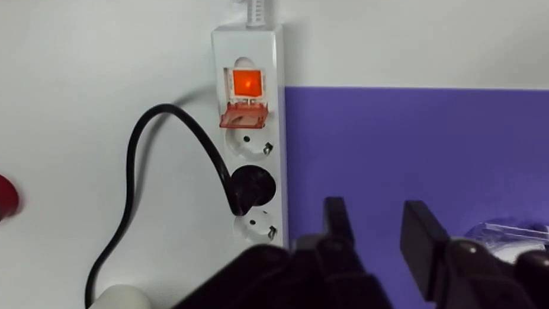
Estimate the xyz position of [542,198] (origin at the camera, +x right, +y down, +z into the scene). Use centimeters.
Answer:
(24.5, 4.0, 38.3)

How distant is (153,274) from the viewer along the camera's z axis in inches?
18.66

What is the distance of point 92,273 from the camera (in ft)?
1.570

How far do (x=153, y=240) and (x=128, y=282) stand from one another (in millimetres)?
69

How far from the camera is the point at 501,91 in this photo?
0.351 metres

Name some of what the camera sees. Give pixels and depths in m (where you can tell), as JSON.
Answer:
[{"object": "black plug", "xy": [255, 184], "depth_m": 0.359}, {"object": "white power strip", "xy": [248, 41], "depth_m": 0.321}, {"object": "transparent red cover", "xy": [244, 115]}]

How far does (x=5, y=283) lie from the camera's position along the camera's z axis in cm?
50.5

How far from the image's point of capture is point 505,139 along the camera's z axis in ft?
1.202

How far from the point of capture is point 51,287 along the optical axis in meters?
0.499

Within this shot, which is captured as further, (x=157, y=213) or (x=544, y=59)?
(x=157, y=213)

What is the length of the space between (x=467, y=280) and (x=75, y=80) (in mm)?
378

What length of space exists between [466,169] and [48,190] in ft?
1.323

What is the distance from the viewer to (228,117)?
330 millimetres

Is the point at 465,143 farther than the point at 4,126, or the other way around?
the point at 4,126

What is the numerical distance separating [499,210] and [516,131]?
0.079m

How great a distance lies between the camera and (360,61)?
14.02 inches

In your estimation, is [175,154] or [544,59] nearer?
[544,59]

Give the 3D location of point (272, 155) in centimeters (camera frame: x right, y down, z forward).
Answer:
(-0.1, 0.1, 35.5)
